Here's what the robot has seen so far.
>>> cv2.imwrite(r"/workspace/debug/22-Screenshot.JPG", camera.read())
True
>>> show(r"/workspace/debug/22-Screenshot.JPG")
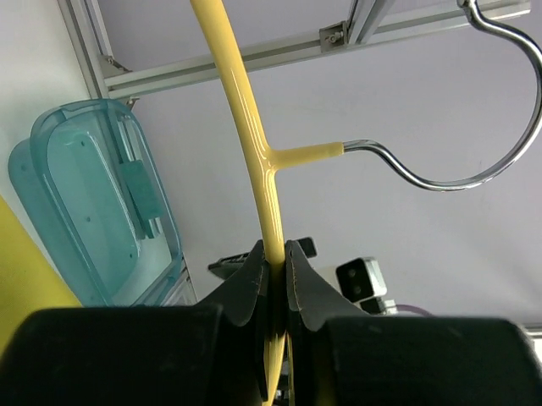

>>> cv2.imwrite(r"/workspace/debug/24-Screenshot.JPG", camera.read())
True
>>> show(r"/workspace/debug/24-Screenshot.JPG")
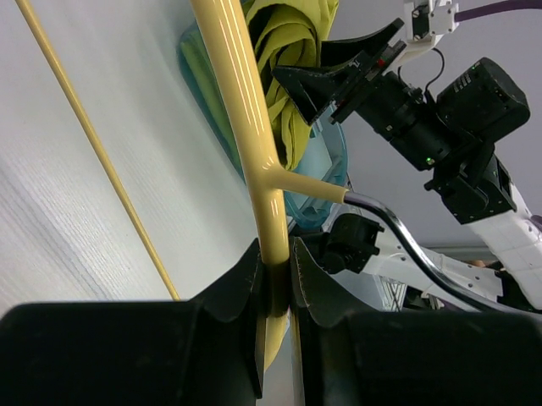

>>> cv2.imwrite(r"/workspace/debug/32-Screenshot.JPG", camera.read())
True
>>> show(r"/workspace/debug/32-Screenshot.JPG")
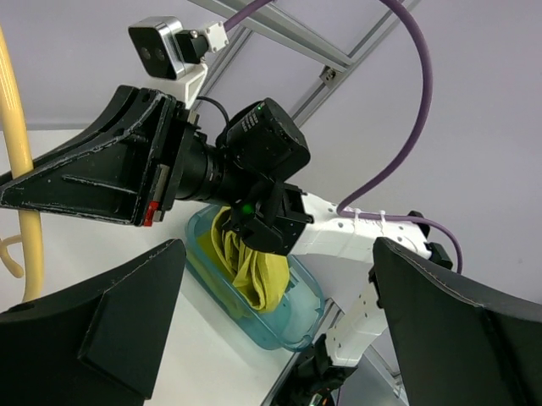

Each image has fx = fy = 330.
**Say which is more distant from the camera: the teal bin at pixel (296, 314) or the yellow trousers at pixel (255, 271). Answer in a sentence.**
Of the teal bin at pixel (296, 314) and the yellow trousers at pixel (255, 271), the more remote from the camera is the teal bin.

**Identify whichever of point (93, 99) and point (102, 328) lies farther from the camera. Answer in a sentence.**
Between point (102, 328) and point (93, 99), the one that lies farther from the camera is point (93, 99).

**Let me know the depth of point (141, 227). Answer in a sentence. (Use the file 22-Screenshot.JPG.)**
Point (141, 227) sits 0.694 m from the camera.

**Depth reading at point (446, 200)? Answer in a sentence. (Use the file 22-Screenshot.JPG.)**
Measured from the camera, point (446, 200) is 0.739 m away.

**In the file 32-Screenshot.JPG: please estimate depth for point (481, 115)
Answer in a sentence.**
In camera coordinates, point (481, 115) has a depth of 0.728 m.

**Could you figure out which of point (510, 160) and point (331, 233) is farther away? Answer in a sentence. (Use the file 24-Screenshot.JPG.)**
Comparing point (510, 160) with point (331, 233), the object at greater depth is point (510, 160).

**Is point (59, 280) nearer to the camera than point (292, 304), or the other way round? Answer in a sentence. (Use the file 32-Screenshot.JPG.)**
Looking at point (292, 304) and point (59, 280), what sits nearer the lens is point (59, 280).

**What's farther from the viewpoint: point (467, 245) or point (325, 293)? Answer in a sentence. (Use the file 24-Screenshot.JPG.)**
Between point (325, 293) and point (467, 245), the one that lies farther from the camera is point (467, 245).

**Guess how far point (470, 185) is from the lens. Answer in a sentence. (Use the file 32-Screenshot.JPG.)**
The camera is separated from point (470, 185) by 0.771 m.

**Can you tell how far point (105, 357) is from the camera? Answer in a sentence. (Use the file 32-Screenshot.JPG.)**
Along the camera's viewing axis, point (105, 357) is 0.084 m out.

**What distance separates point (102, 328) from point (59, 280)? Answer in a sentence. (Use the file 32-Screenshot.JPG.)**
The segment joining point (102, 328) and point (59, 280) has a length of 0.538 m.

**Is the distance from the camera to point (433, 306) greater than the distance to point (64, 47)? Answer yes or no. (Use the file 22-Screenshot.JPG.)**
Yes

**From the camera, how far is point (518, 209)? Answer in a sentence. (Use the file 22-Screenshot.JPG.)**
The camera sees point (518, 209) at a depth of 0.723 m.

